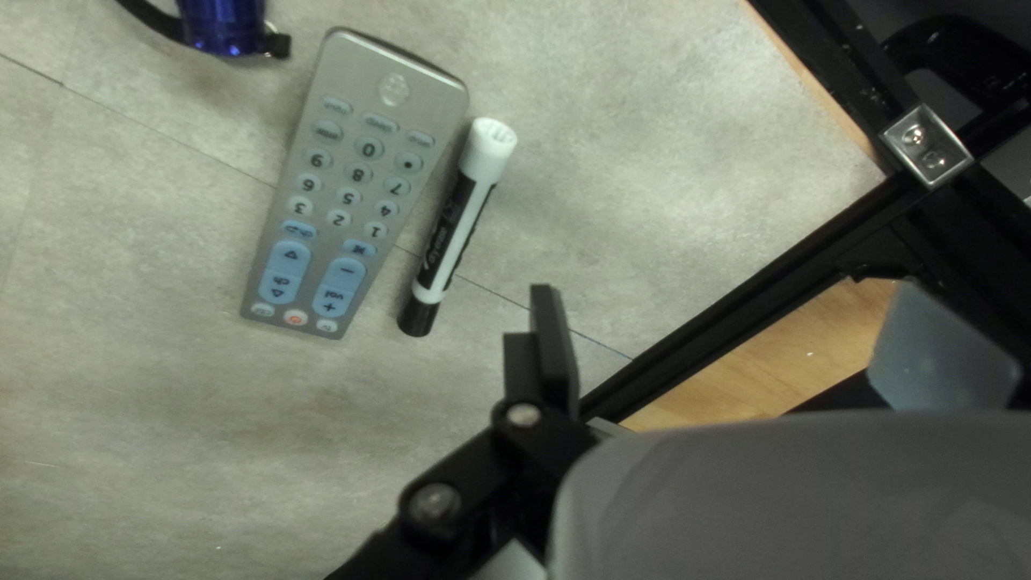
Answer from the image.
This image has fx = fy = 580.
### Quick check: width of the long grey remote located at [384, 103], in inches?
1.9 inches

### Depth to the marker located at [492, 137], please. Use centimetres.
21.6 centimetres

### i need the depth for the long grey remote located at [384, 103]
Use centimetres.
18.9 centimetres

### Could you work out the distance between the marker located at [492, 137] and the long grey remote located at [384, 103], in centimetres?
4.4 centimetres

